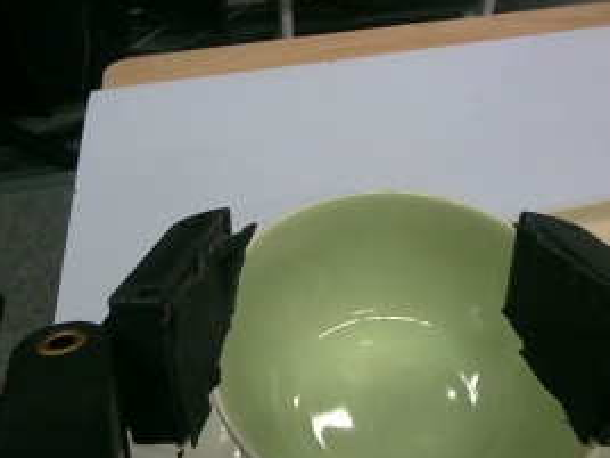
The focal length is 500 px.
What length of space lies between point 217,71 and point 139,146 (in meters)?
0.155

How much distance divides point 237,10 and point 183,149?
159.2 cm

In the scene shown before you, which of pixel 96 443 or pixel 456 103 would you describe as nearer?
pixel 96 443

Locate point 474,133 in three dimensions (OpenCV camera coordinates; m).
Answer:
(0.121, -0.068, 0.347)

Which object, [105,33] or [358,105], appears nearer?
[358,105]

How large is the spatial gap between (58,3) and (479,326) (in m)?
1.392

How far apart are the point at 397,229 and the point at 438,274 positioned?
28 mm

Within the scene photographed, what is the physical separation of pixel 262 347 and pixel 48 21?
1382 millimetres

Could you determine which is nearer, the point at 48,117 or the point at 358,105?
the point at 358,105

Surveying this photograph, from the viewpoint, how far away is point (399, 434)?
0.192 meters

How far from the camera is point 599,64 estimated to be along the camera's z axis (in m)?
0.413

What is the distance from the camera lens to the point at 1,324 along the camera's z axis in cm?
105.8

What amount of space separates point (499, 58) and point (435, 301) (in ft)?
0.976

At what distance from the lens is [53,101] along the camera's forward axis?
1432 millimetres

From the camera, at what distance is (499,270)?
7.57 inches

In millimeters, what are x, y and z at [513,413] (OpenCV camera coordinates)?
(78, 69, 181)

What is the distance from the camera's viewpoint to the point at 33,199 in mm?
1341

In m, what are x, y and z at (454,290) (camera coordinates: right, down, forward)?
(0.065, 0.027, 0.211)

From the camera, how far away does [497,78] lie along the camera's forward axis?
401 mm

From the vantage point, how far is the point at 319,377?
212 mm

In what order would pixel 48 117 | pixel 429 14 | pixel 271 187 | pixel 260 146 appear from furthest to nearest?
pixel 429 14 → pixel 48 117 → pixel 260 146 → pixel 271 187

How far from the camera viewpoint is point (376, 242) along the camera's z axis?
208 millimetres

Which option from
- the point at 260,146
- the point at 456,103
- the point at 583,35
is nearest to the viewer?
the point at 260,146
